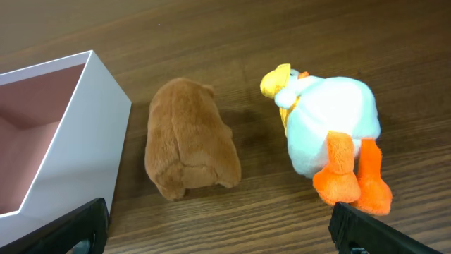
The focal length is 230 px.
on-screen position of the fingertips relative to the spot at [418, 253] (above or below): Above
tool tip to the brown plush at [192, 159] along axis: 8 cm
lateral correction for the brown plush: Left
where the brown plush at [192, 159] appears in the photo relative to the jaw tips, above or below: Above
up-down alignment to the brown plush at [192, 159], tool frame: Down by 3 cm
